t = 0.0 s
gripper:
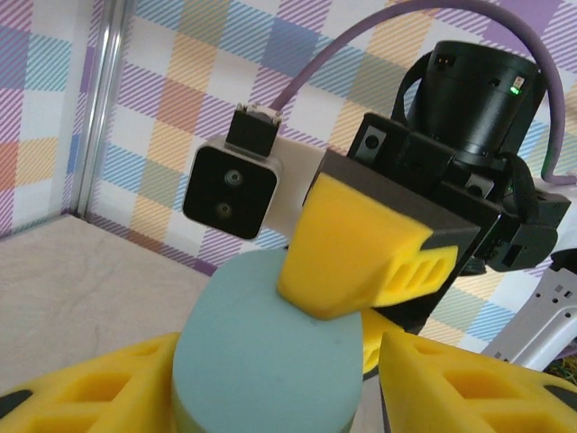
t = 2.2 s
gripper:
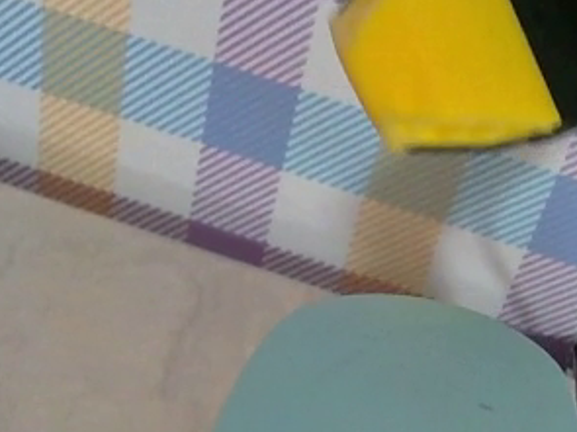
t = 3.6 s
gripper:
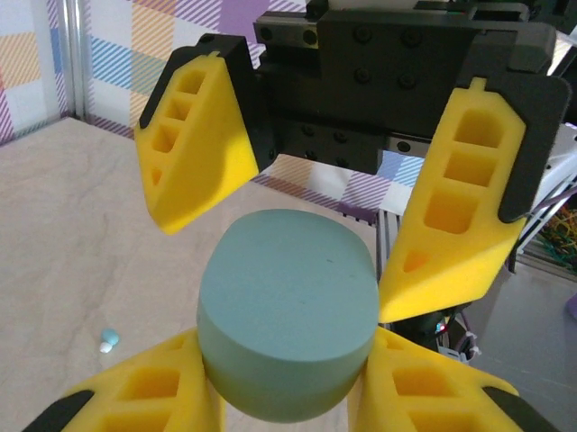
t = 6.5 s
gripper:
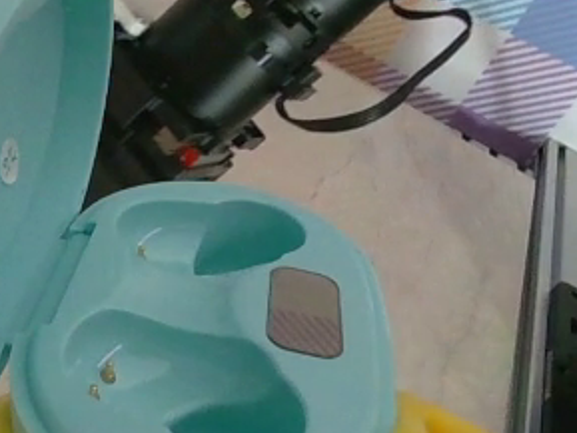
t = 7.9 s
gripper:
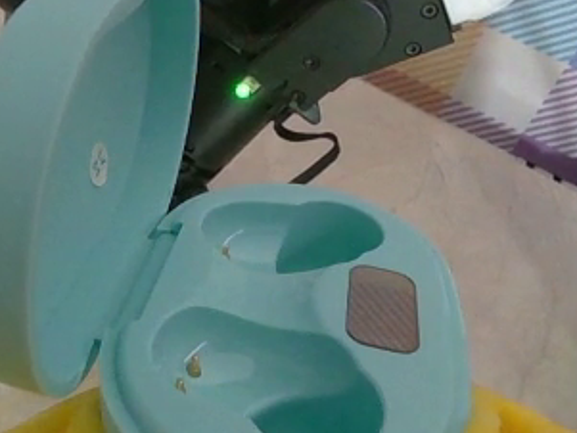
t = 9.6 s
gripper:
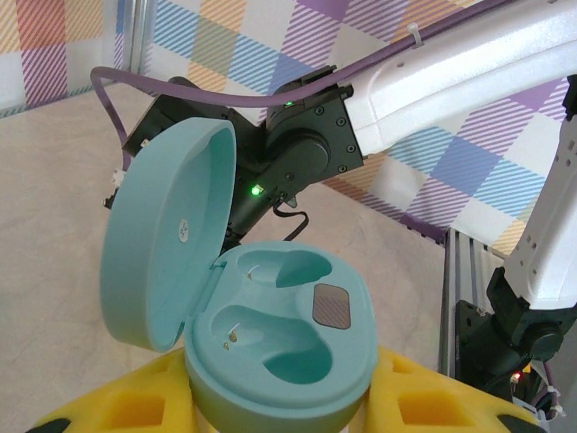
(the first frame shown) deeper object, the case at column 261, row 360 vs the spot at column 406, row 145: the spot at column 406, row 145
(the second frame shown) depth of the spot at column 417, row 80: 155 millimeters
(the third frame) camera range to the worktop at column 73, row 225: 529 millimeters
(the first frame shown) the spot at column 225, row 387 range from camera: 65 millimeters
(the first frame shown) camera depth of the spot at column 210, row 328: 75 millimeters
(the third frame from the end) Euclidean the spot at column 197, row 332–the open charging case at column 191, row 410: 8 millimeters
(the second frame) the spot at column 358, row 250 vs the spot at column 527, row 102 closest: the spot at column 527, row 102
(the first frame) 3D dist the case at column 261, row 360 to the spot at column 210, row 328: 13 millimeters
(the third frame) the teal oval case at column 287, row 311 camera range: 68 millimeters
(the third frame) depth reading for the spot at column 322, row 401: 68 millimeters
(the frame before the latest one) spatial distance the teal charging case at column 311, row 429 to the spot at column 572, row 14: 713 millimeters
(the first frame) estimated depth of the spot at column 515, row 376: 67 millimeters
